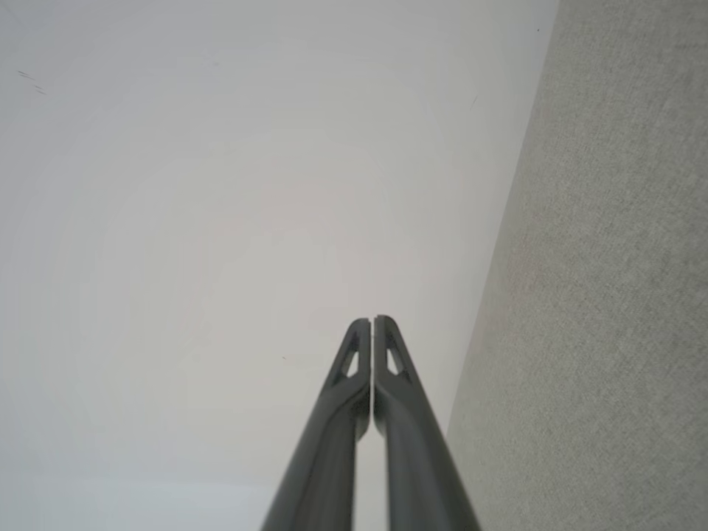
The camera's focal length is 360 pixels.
> what's the real distance the surface at (116,58) to the surface at (71,257)
(in centimeters)
33.3
> Estimate the distance that separates the surface at (184,204) and the surface at (175,36). (in centimeters)
23.1
> What distance separates the surface at (184,204) from the camera, in centimeters?
57.5
> How far would I have to move to get from the surface at (391,255) to the surface at (91,33) in a straight line, in centimeters?
51.8
